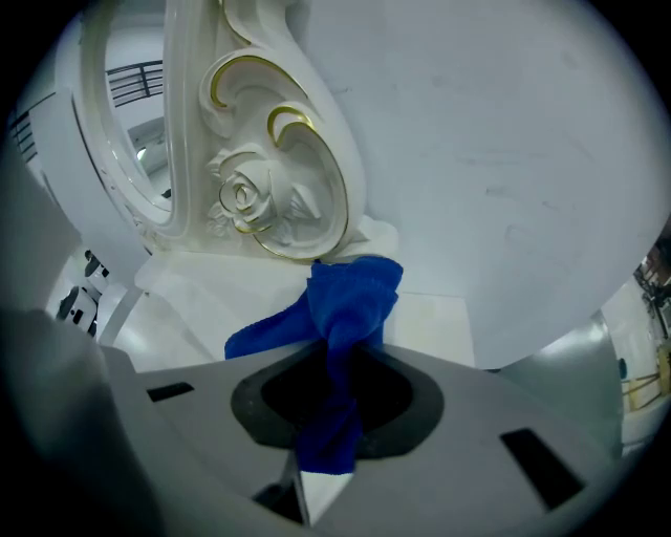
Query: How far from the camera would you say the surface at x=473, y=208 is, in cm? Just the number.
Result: 10.8
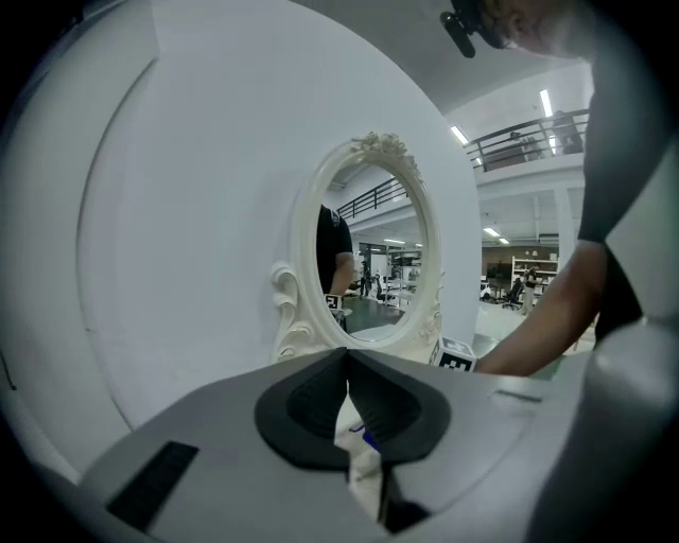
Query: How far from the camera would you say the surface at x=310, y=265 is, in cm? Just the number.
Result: 33.1
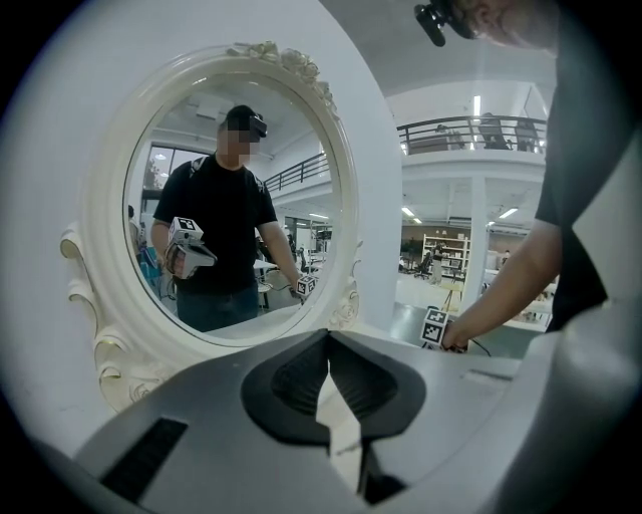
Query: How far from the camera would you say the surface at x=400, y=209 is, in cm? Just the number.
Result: 98.7
